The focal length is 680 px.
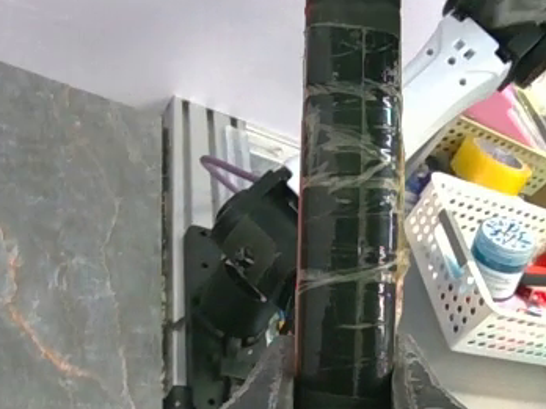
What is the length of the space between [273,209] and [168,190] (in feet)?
0.688

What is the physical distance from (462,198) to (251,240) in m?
0.383

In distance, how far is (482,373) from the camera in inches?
27.59

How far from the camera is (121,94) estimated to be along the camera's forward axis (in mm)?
766

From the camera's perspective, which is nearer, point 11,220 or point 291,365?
point 291,365

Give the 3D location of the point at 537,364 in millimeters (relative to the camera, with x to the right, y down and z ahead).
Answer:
(312, 188, 758)

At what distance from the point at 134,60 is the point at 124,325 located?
327 millimetres

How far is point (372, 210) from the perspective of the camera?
11.8 cm

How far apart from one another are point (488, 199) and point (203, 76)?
1.205ft

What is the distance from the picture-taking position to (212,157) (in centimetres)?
74.8

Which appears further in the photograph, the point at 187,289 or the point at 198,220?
the point at 198,220

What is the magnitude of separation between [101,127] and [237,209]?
10.24 inches

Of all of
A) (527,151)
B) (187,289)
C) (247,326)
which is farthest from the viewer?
(527,151)

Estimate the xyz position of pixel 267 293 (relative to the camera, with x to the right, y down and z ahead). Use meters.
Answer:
(-0.003, 0.066, 0.499)

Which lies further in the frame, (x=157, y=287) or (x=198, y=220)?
(x=198, y=220)

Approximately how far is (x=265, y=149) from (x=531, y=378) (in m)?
0.407

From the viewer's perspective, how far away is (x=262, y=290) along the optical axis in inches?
19.62

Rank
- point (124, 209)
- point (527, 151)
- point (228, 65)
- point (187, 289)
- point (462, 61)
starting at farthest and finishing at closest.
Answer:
point (527, 151) → point (228, 65) → point (124, 209) → point (187, 289) → point (462, 61)

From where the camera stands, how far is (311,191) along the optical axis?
0.401 feet

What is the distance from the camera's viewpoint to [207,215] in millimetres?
681

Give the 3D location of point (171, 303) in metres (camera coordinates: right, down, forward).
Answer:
(-0.083, 0.084, 0.577)

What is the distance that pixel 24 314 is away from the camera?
19.88 inches

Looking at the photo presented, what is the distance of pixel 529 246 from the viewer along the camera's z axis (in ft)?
2.255
